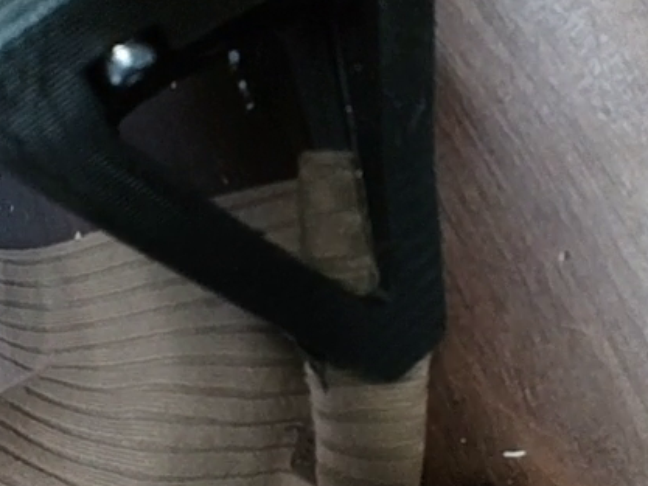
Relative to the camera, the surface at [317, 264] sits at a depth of 0.078 m.
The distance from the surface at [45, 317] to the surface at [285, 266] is 0.107 m.
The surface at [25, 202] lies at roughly 0.145 m from the camera.
